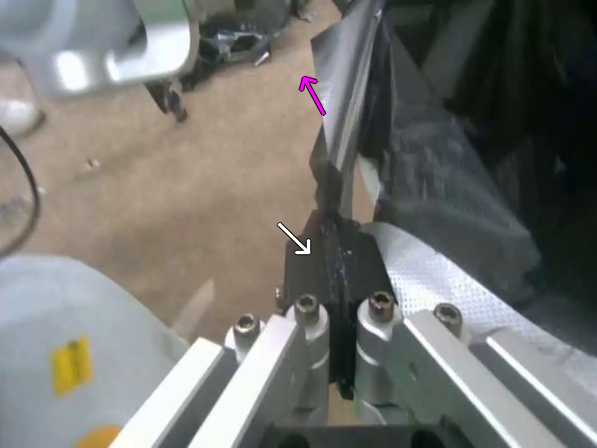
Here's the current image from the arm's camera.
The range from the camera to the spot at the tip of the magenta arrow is 84.7 cm.
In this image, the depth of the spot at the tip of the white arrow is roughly 12.2 cm.
